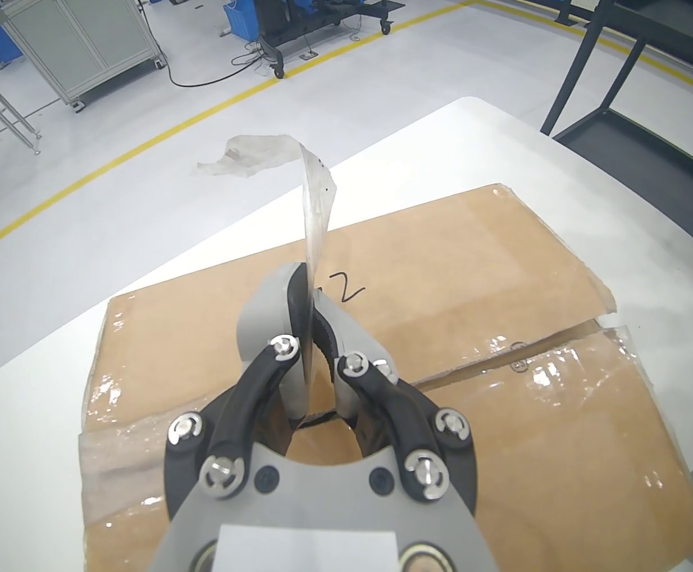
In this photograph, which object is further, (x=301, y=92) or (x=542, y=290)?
(x=301, y=92)

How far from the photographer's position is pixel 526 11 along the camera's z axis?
2087 mm

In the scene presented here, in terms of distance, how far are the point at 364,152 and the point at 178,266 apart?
0.37 m

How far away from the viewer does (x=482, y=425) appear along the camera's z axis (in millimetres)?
136

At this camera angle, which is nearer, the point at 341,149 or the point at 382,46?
the point at 341,149

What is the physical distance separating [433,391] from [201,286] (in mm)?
156

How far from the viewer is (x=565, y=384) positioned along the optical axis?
142mm

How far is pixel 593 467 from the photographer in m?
0.12

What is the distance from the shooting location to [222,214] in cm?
129.2

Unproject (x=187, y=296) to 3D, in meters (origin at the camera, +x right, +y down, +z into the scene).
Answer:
(-0.106, 0.007, 0.170)

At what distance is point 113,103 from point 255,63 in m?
1.29

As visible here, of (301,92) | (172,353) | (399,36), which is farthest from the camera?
(399,36)

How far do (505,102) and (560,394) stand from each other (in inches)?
76.57

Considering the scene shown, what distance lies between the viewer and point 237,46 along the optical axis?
230.2 centimetres

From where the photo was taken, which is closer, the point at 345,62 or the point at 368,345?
the point at 368,345

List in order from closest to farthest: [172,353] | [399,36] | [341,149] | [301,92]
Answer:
1. [172,353]
2. [341,149]
3. [301,92]
4. [399,36]

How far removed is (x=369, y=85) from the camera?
5.730 feet

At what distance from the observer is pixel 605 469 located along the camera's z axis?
0.12 meters

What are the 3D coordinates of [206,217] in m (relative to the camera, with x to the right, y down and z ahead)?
(-0.699, -0.344, 1.294)

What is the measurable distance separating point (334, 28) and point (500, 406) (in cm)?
313.2

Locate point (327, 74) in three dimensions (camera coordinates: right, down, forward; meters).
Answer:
(-0.130, -1.498, 1.865)

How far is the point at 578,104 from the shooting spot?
146.4cm

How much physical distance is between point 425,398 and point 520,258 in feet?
0.46
